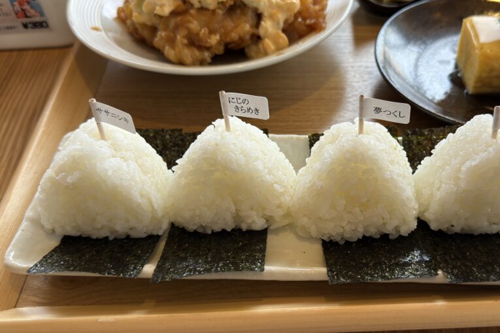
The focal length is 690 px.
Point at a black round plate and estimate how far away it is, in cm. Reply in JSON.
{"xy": [441, 82], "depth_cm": 47.7}
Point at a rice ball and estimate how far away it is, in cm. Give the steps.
Pixel: (104, 185)
Endpoints: (39, 185), (168, 187)
Size in pixels = sqrt((168 - 39)**2 + (187 - 185)**2) = 129 px
Actual size ~ 6.7 cm
Depth = focal length * actual size / size in pixels = 690 * 6.7 / 129 = 35.8 cm
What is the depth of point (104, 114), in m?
0.36
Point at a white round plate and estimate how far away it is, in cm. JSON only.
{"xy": [140, 55], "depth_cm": 47.2}
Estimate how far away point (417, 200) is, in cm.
37.7
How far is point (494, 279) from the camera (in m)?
0.35
